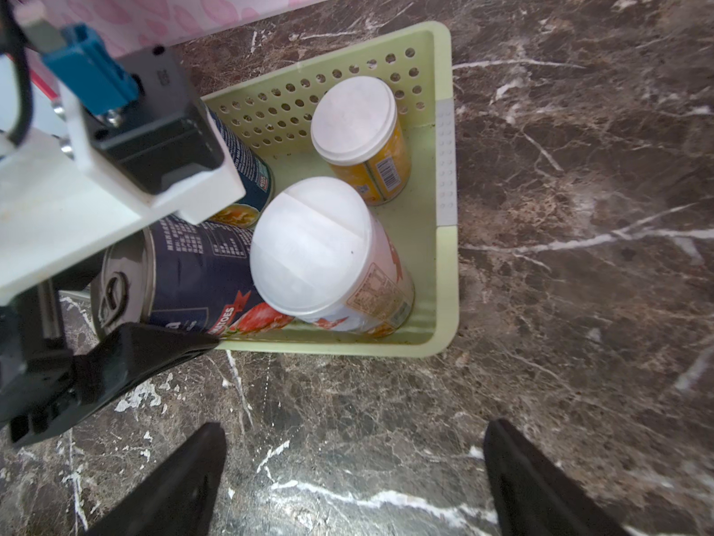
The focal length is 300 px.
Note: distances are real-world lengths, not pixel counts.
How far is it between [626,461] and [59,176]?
1.021 ft

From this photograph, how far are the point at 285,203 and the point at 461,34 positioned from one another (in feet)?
0.903

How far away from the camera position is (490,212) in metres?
0.243

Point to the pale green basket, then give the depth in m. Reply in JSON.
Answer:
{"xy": [445, 185], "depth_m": 0.170}

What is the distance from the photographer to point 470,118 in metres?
0.271

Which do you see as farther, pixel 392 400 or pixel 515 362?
pixel 392 400

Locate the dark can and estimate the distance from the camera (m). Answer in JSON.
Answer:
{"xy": [195, 274], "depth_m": 0.151}

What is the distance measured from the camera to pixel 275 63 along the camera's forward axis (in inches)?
15.47

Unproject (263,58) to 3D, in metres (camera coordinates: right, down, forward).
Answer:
(-0.128, -0.265, 0.405)

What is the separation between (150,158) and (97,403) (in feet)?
0.335

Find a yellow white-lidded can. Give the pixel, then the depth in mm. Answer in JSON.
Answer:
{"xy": [357, 120], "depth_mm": 215}

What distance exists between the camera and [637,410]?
0.181m

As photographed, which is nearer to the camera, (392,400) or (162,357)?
(162,357)

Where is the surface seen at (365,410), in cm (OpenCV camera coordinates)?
(0.6, 10.4, 23.4)

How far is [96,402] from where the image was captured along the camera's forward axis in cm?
12.8

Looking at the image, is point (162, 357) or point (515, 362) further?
point (515, 362)

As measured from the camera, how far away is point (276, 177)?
1.091 ft

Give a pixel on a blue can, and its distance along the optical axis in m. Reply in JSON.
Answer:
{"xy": [245, 157], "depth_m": 0.284}

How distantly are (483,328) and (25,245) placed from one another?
24.7 centimetres

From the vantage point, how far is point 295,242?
14.6 centimetres

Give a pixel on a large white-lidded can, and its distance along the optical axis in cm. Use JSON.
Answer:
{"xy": [310, 246], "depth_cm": 14.3}

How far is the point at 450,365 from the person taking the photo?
0.730 ft
